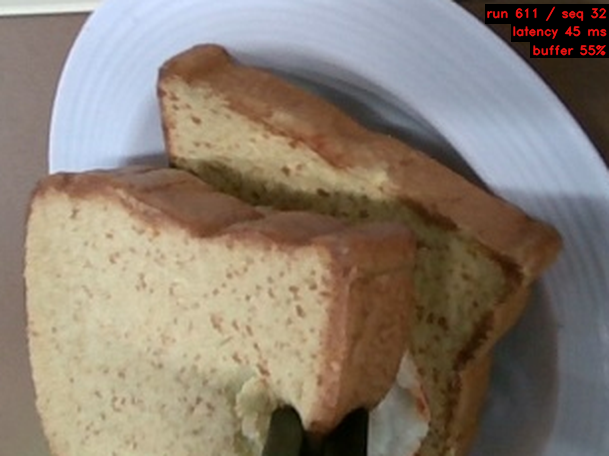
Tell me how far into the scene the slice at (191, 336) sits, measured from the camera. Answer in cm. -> 17.6
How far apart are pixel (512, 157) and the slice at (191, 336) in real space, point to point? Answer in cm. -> 8.3
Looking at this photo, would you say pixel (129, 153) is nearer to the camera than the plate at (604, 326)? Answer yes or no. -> no
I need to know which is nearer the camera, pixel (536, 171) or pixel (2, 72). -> pixel (536, 171)
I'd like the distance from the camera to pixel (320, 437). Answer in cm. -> 15.2
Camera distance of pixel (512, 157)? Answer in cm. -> 17.1
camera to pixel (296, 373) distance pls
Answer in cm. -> 15.2
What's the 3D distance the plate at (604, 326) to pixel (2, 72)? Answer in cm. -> 27.3
